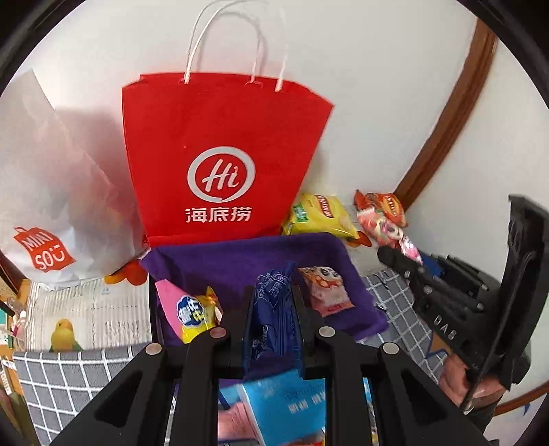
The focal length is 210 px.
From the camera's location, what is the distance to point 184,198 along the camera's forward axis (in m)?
0.254

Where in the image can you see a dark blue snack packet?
[271,309]

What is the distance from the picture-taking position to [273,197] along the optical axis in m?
0.297

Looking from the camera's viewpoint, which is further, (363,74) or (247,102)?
(363,74)

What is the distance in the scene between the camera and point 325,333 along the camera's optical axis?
0.074m

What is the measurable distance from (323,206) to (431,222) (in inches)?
15.41

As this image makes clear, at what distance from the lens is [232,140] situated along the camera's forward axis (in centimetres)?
21.1

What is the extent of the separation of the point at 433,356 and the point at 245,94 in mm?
539

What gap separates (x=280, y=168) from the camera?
25.9cm

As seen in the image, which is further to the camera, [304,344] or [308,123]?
[308,123]

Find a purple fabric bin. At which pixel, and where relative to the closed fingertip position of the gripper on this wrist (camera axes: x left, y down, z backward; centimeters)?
[240,254], offset (4.9, -0.9, -21.6)

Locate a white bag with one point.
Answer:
(51, 206)

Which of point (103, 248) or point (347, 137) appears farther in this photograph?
point (347, 137)

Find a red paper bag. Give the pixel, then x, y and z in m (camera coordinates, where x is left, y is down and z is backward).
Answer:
(220, 154), at (0.057, -0.095, -0.221)

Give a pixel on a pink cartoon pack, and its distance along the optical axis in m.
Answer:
[326, 290], 0.301 m

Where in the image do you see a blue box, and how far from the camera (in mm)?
(285, 405), 170 mm

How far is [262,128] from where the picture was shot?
20.8 cm

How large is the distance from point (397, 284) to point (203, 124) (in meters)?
0.461

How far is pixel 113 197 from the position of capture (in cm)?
23.6

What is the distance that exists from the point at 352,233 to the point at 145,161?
0.417 meters

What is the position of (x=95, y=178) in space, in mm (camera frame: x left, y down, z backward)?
(230, -79, -197)

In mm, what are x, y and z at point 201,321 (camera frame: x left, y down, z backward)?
(75, 90, -209)

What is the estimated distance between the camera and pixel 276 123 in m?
0.207
